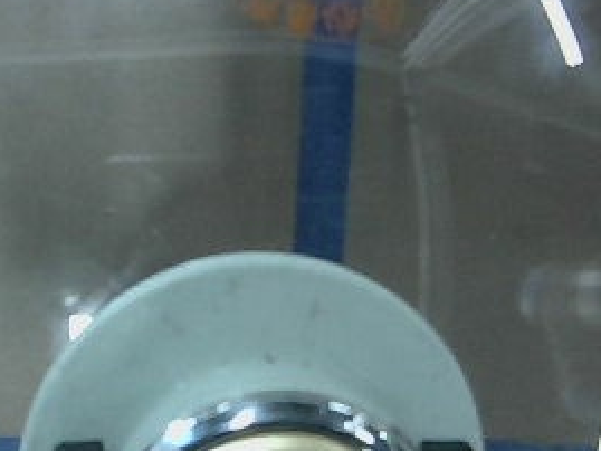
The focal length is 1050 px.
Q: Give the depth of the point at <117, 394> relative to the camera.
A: 149 millimetres.
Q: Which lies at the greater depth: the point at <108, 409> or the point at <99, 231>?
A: The point at <99, 231>.
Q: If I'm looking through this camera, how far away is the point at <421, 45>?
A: 205 millimetres.
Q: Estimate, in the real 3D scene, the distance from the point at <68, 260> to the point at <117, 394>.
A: 61 millimetres.
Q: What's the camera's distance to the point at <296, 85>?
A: 202 millimetres.
